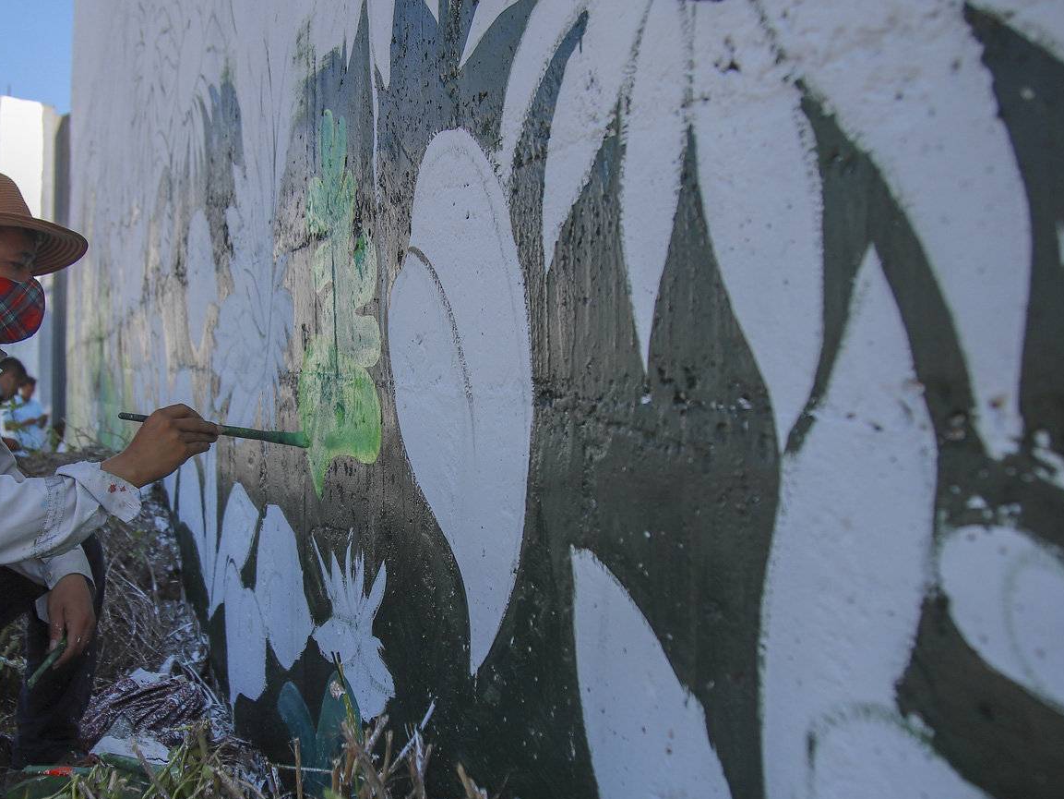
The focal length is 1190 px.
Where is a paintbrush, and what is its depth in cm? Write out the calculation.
Location: (242, 432)
Opposite edges: (118, 414), (308, 441)
Size in pixels = sqrt((308 - 118)^2 + (441 - 414)^2) = 192 px
Real size: about 31.8 cm
Distance = focal length * real size / size in pixels = 1190 * 31.8 / 192 = 197.1 cm
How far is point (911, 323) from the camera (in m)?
0.90
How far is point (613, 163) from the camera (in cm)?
114.4
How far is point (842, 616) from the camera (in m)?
0.94
